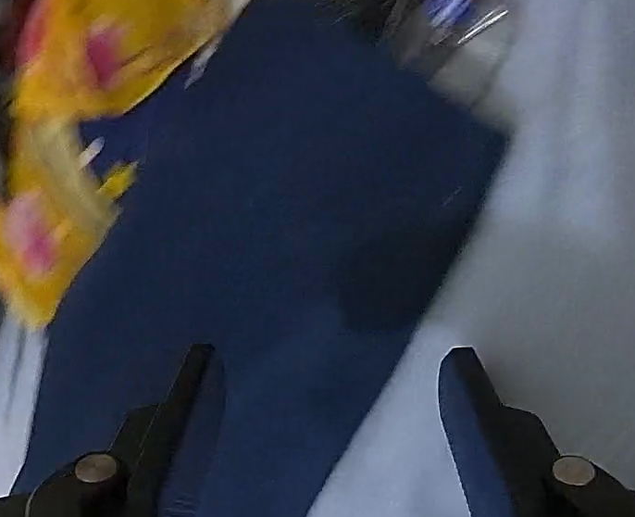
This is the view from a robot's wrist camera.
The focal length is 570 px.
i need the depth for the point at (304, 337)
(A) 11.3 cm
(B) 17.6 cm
(B)
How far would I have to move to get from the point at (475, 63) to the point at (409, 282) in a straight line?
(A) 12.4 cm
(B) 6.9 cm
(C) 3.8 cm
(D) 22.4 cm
(B)
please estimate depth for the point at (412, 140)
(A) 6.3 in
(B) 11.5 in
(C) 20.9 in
(A)
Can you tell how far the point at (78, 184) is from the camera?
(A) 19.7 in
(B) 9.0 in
(B)
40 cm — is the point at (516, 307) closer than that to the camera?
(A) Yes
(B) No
(A)
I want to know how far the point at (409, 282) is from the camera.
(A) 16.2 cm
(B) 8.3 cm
(A)
